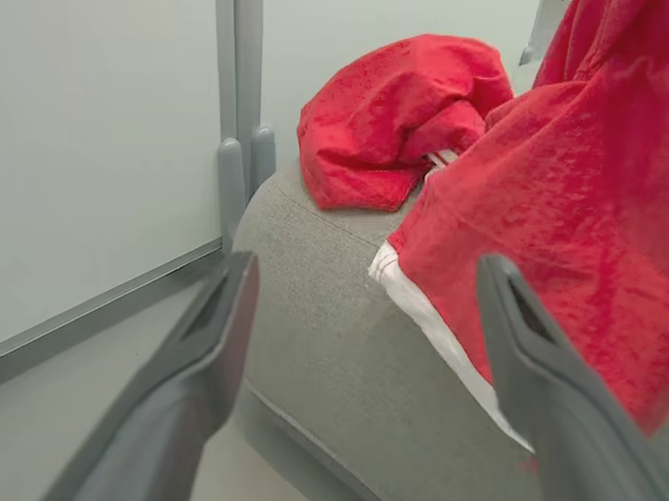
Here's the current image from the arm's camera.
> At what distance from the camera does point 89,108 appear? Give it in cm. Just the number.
60.4
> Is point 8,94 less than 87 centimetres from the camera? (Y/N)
Y
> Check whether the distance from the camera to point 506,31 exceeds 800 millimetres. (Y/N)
Y
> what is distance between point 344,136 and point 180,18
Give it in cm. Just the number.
32.7
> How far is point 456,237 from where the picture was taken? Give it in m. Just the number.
0.283
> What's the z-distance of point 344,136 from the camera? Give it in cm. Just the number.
44.9
